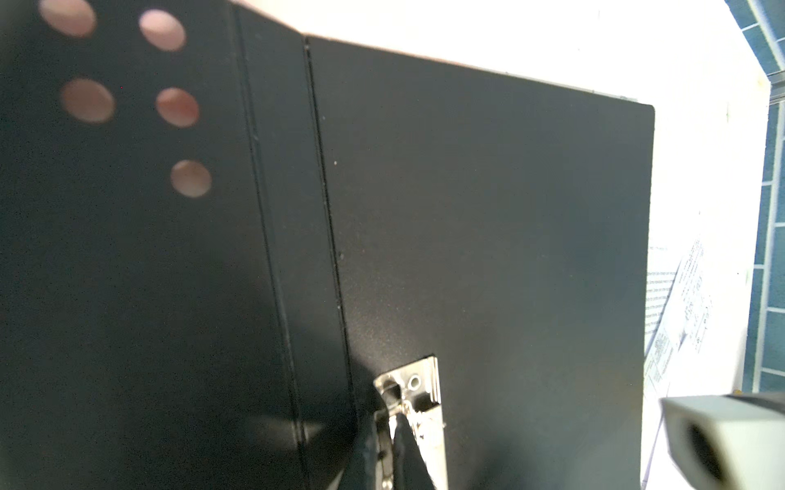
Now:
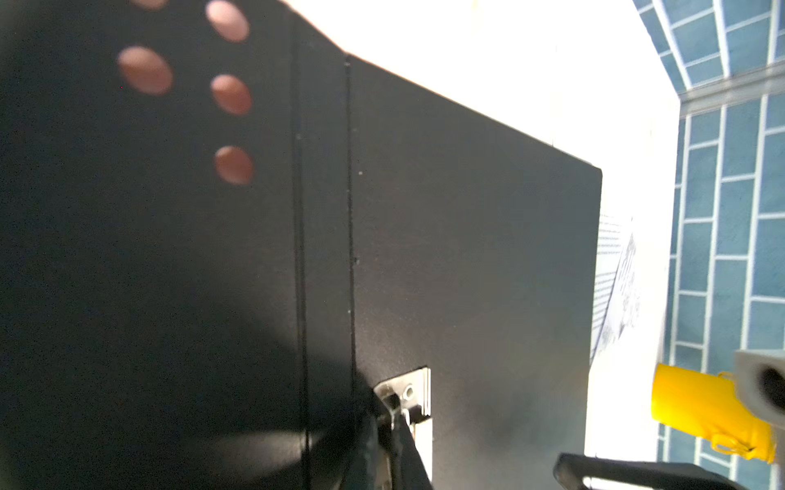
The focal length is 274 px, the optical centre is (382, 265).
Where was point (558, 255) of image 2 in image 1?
[596, 240]
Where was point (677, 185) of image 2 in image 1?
[766, 183]
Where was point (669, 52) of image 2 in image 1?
[755, 25]
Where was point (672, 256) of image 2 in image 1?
[758, 266]
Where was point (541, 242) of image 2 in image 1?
[575, 224]
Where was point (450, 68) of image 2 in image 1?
[467, 26]
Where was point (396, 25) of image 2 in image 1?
out of view
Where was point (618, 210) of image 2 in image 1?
[680, 201]
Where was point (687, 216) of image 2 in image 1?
[778, 219]
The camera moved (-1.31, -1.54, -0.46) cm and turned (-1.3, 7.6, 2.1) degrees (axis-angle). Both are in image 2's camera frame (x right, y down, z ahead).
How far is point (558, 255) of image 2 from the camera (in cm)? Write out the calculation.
In image 1: (596, 240)
Lens distortion: small
With the camera's turn undone = (596, 240) rotated by (1.3, -7.6, -2.1) degrees = (542, 230)
Disparity in y = 230 − 255 = -25 px
Pixels from centre = 230 − 265 = -35 px
Depth = (focal length × move down − pixels from centre × move ahead) / disparity = (274 × (-1.54) − (-35) × (-0.46)) / (-25) = (-421.96 − 16.1) / (-25) = -438.06 / (-25) = 17.5 cm
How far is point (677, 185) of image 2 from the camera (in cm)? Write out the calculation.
In image 1: (766, 183)
Lens distortion: small
With the camera's turn undone = (766, 183) rotated by (1.3, -7.6, -2.1) degrees = (674, 178)
Disparity in y = 178 − 185 = -7 px, too small to triangulate
Depth ≈ 52.7 cm
